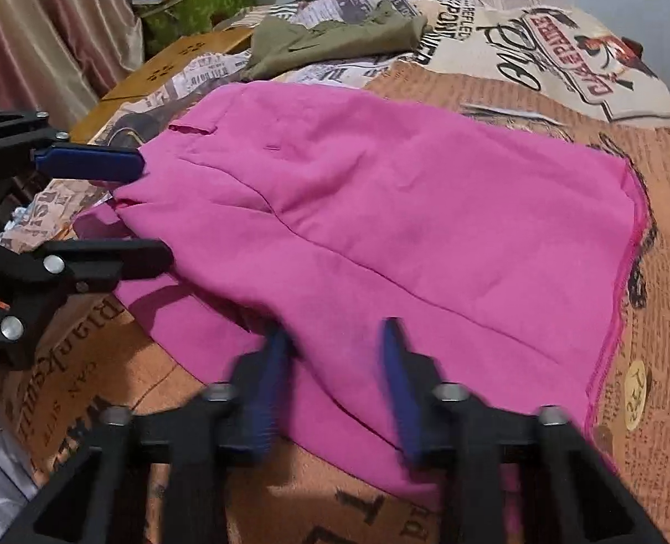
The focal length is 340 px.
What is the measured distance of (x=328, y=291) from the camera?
125 mm

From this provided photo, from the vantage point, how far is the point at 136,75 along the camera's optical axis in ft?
2.326

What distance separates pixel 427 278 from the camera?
14.4 centimetres

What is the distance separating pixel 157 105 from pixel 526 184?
484 mm

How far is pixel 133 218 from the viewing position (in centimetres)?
13.4

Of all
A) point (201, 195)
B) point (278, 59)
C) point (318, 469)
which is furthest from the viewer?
point (278, 59)

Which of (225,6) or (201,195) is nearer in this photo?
(201,195)

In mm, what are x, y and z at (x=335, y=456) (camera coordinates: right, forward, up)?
(0, 97, -58)

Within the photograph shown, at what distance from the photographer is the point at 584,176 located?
179 millimetres

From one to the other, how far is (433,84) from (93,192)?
0.422 m

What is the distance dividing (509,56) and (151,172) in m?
0.433

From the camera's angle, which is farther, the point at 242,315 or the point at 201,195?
the point at 201,195

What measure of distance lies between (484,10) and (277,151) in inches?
23.41

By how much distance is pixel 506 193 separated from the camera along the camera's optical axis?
0.173 m

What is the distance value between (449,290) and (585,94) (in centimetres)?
38.1

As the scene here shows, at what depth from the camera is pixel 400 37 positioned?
0.344 metres

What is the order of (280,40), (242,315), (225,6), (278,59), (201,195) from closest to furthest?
(242,315)
(201,195)
(278,59)
(280,40)
(225,6)

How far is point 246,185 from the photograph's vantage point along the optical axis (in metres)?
0.158

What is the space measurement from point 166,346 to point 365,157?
140mm

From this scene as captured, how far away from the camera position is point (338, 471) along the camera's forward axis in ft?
0.311

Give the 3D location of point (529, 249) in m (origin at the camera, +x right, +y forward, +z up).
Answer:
(0.098, 0.153, 0.010)

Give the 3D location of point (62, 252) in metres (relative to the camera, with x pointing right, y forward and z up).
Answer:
(-0.090, 0.087, 0.004)
